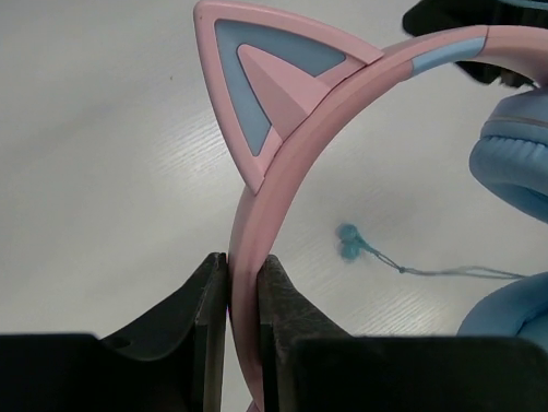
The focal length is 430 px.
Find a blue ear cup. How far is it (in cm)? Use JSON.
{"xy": [538, 153], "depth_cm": 13.5}
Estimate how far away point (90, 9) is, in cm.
41.1
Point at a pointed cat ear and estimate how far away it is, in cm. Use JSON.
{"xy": [272, 63], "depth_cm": 11.5}
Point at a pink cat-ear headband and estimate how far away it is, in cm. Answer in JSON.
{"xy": [289, 78], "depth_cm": 11.6}
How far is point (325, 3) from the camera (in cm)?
44.7
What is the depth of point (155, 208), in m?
0.396
